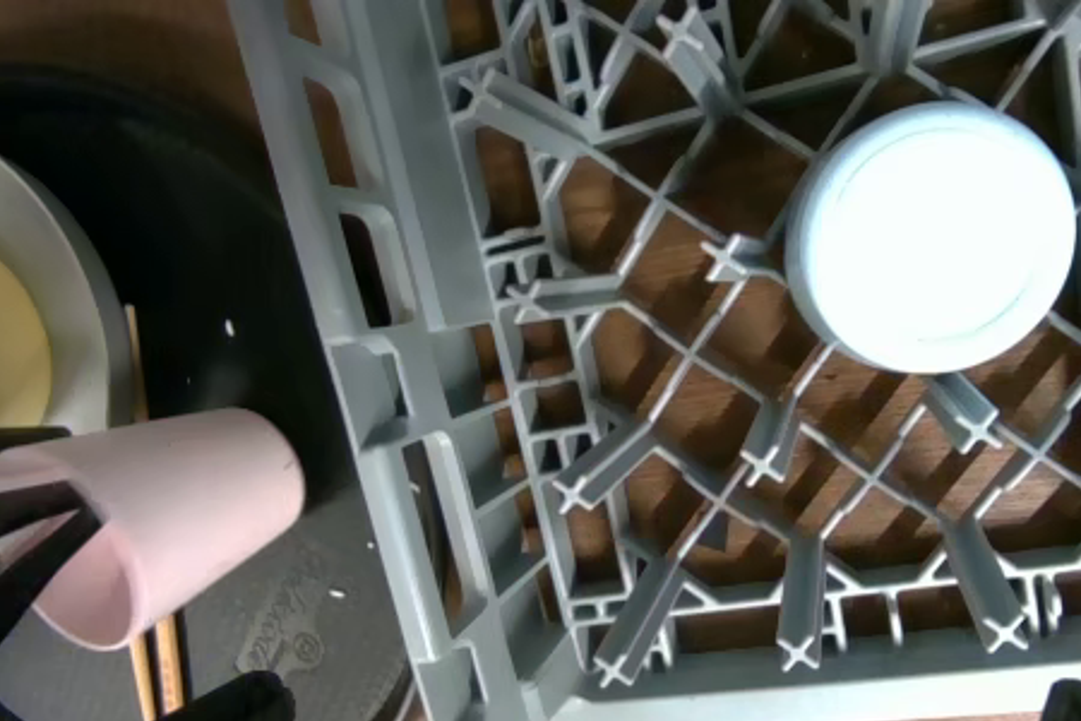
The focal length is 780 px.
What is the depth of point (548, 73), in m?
0.278
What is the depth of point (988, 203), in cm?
16.8
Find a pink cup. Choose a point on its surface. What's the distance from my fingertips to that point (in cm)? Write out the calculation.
Where the fingertips would meet: at (658, 717), depth ~ 9.5 cm
Pink cup: at (190, 481), depth ~ 27.4 cm
Ahead = object depth - fingertip depth = 27.4 - 9.5 = 17.9 cm
Right of the fingertips ~ -16.6 cm
Down from the fingertips ~ -1.7 cm
Straight-line distance = sqrt(ahead**2 + right**2 + down**2) = sqrt(17.9**2 + (-16.6)**2 + (-1.7)**2) = 24.5 cm
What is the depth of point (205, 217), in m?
0.325
